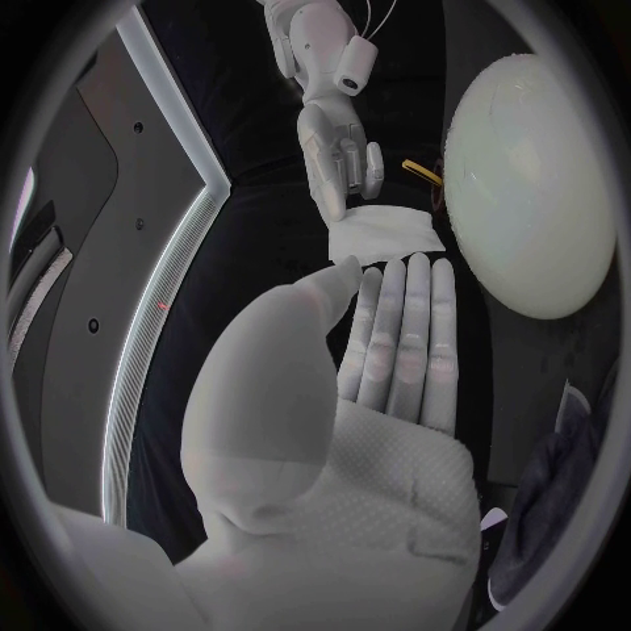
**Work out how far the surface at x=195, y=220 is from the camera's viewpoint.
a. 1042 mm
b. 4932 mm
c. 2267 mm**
a. 1042 mm

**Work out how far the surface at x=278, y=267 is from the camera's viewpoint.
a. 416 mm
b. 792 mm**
b. 792 mm

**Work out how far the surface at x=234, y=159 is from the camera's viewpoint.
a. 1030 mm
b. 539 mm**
a. 1030 mm

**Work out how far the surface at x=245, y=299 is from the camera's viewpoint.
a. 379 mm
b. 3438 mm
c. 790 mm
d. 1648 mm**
c. 790 mm

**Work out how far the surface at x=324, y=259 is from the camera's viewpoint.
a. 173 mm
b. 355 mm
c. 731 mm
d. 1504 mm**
c. 731 mm

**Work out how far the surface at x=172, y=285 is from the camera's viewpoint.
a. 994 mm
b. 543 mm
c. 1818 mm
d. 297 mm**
a. 994 mm

